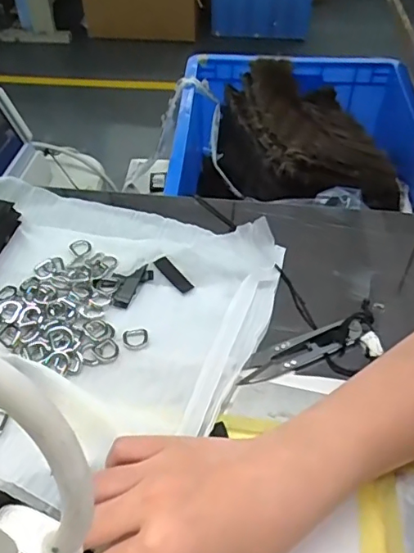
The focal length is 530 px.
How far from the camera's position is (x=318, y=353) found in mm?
394

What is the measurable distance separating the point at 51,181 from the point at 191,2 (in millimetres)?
2057

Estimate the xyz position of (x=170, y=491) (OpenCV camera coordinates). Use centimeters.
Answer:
(-1.8, 10.8, 26.8)

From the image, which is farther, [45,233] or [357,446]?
[45,233]

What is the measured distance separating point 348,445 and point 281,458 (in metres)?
0.04

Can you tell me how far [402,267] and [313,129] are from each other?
1.279ft

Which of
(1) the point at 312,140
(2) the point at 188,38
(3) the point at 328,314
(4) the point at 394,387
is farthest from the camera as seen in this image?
(2) the point at 188,38

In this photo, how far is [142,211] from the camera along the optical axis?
49.7 cm

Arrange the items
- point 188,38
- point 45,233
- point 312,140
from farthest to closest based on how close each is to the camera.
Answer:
point 188,38 → point 312,140 → point 45,233

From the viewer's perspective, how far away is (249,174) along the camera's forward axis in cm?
81.2

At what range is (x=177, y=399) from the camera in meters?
0.36

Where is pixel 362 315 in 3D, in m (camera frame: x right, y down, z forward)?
(0.121, 0.030, 0.417)

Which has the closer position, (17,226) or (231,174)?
(17,226)

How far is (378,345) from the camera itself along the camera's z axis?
1.297 feet

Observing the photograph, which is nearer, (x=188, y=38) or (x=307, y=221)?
(x=307, y=221)

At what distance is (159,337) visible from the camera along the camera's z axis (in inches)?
15.92

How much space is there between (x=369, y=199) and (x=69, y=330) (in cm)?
51.7

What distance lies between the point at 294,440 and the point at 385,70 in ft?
2.55

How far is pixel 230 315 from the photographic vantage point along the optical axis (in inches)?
16.38

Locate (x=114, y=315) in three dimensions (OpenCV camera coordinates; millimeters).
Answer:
(-74, 31, 417)

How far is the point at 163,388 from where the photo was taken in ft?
1.21

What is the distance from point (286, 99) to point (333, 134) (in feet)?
0.34

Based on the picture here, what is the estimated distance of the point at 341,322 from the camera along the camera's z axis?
0.41 metres
